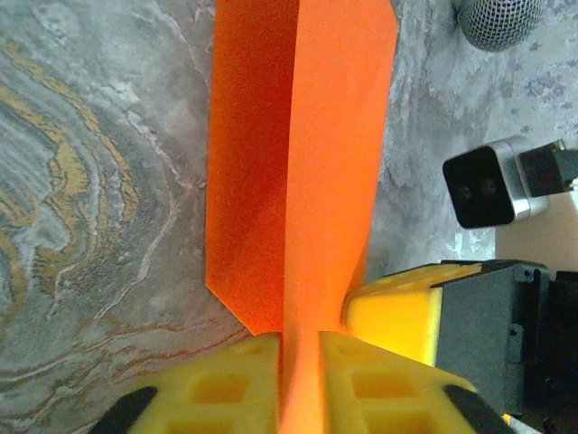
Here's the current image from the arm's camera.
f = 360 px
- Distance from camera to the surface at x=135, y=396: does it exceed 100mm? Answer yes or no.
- No
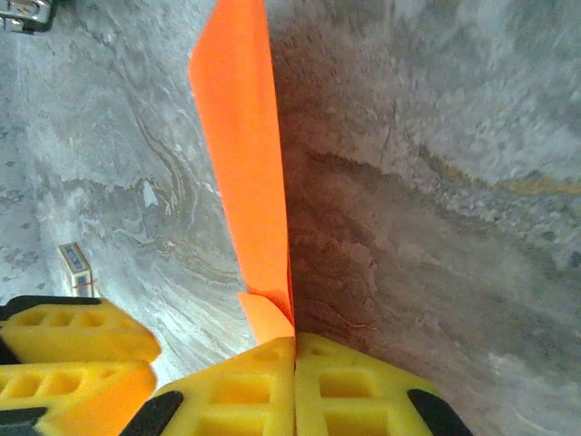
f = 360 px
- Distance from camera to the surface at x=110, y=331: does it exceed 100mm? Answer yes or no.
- Yes
